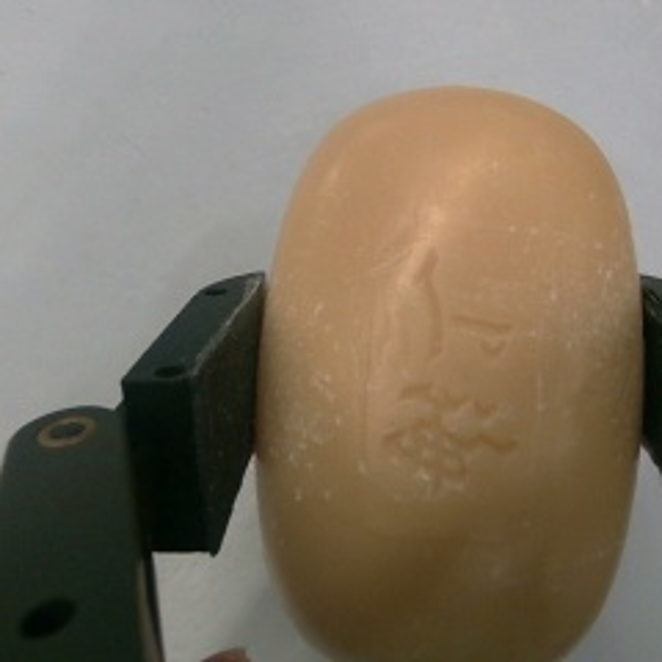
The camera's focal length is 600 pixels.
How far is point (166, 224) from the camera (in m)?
0.148
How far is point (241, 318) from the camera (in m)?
0.091
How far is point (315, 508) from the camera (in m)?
0.083
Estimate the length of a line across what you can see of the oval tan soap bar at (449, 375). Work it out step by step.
Actual size ≈ 5.9 cm
Opposite edges: (260, 375), (641, 375)
Size in the image = 641 - 260 = 381 px
